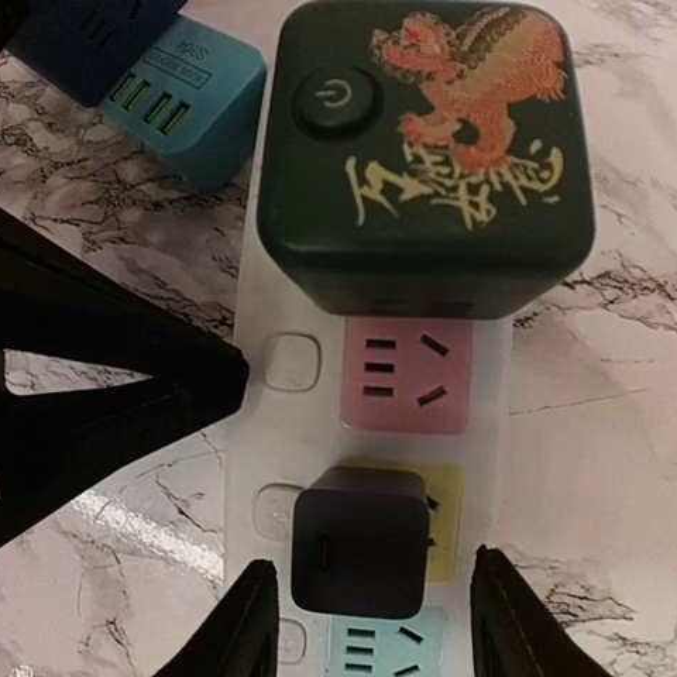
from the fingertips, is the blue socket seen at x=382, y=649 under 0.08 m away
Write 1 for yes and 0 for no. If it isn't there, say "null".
1
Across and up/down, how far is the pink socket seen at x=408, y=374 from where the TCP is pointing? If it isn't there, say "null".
0.011 m to the right; 0.022 m up
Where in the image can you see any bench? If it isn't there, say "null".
null
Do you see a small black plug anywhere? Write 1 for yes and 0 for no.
1
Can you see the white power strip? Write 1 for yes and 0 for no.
1
